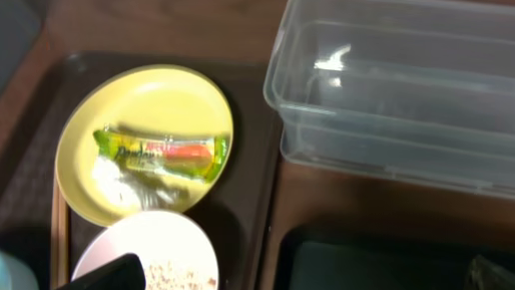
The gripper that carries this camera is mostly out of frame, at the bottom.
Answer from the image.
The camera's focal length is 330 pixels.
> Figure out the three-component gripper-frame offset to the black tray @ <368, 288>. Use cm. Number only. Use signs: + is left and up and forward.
-6.0, -14.7, +14.5
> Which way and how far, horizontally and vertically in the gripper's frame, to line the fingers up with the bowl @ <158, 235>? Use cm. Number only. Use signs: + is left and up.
+12.7, -10.6
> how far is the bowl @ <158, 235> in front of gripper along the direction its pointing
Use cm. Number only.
16.5
